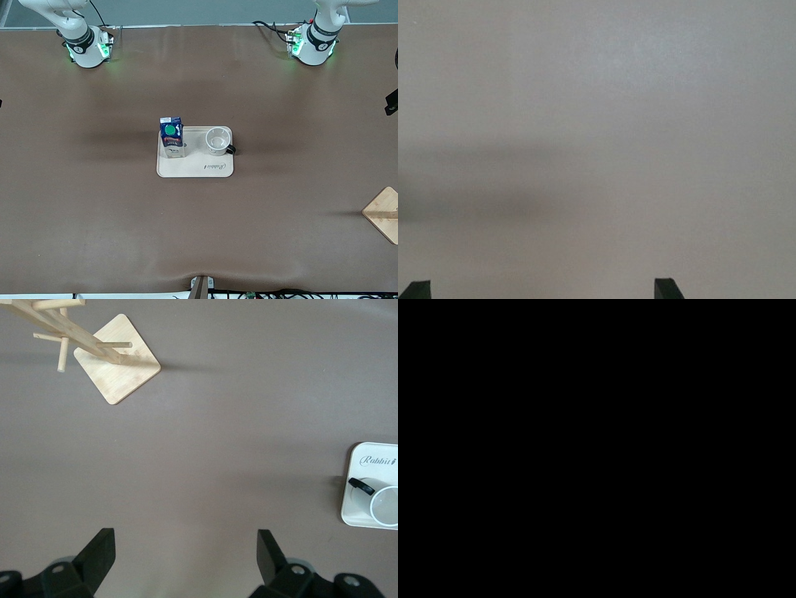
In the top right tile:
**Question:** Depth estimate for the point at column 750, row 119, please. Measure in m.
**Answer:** The point at column 750, row 119 lies at roughly 0.621 m from the camera.

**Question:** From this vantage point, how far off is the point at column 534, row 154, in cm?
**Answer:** The z-distance from the camera to the point at column 534, row 154 is 61.2 cm.

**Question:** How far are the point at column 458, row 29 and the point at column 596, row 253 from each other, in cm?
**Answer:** The point at column 596, row 253 lies at a distance from the point at column 458, row 29 of about 42.8 cm.

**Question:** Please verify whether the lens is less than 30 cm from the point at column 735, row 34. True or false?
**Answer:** False

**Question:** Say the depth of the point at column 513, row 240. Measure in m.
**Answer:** In camera coordinates, the point at column 513, row 240 has a depth of 0.632 m.

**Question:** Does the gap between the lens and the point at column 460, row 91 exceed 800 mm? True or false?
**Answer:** False

